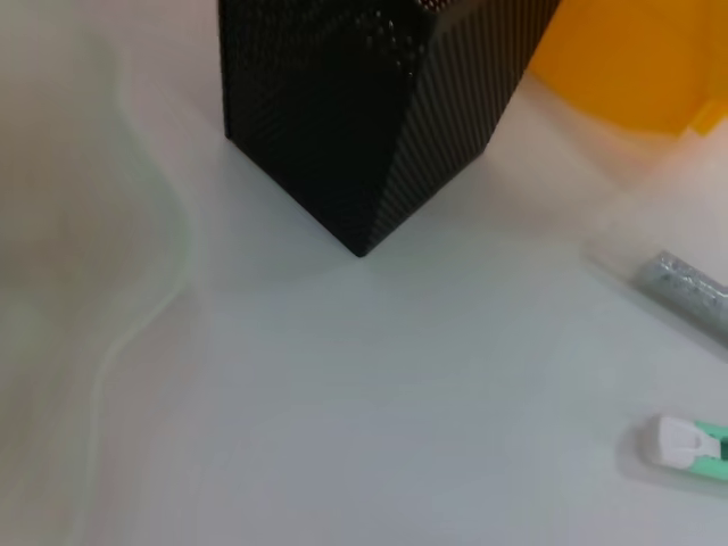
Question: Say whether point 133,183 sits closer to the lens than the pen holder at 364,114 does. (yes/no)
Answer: No

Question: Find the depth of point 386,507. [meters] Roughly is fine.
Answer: 0.20

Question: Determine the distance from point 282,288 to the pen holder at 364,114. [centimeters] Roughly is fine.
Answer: 7

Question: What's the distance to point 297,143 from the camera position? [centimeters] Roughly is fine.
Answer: 22

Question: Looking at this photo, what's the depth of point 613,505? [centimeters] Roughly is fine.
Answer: 21

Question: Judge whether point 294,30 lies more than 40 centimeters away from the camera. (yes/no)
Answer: No

